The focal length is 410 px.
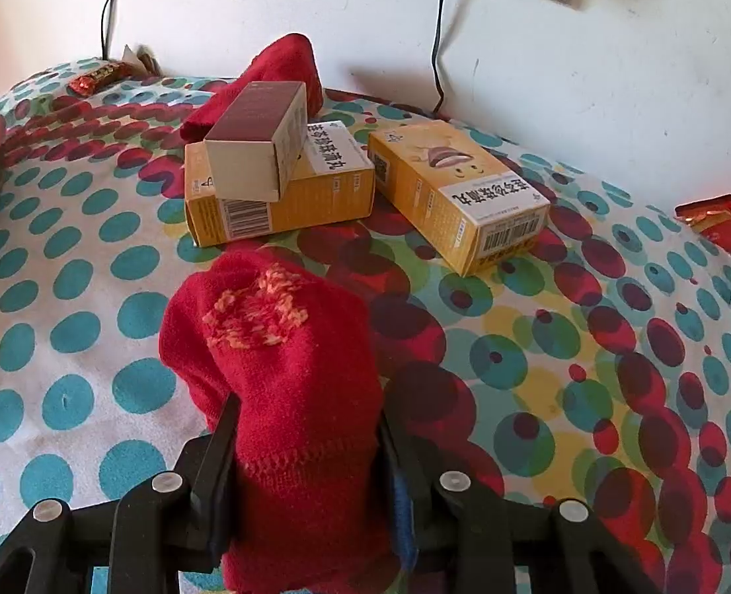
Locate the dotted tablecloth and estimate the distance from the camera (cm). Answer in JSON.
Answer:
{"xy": [14, 383], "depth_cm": 11.8}

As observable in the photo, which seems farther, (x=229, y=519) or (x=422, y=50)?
(x=422, y=50)

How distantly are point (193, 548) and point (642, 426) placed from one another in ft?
0.539

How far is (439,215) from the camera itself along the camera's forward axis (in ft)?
0.571

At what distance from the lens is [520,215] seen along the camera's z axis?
0.165 m

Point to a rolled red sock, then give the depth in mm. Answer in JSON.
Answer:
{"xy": [279, 370], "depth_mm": 92}

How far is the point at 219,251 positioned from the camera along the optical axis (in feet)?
0.575

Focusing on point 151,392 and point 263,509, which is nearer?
point 263,509

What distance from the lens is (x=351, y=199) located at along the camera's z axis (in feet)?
0.600

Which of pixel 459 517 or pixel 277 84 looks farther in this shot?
pixel 277 84

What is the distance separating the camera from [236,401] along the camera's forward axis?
0.094 metres

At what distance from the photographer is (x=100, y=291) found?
0.154 metres

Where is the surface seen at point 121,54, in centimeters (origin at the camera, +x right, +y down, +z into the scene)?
(-26.5, -28.0, 33.8)

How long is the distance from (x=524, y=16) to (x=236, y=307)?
256 mm

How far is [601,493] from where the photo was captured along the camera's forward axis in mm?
116

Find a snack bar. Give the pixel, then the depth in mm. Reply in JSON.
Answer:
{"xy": [100, 76], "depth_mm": 310}

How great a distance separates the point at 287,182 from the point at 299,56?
0.118m

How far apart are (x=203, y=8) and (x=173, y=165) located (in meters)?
0.189

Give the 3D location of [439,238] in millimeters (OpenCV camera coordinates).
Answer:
(34, -26, 180)

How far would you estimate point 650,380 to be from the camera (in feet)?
0.486
